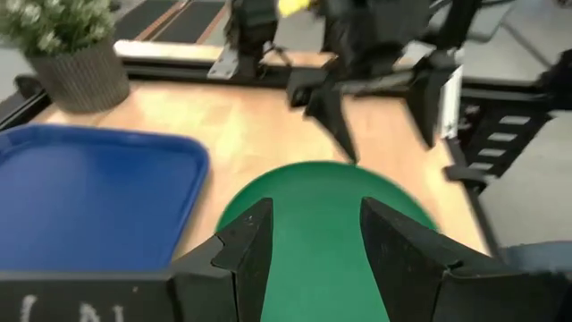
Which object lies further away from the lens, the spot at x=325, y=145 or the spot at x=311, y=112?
spot at x=325, y=145
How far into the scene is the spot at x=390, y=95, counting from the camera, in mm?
572
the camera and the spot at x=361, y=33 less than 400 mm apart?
Yep
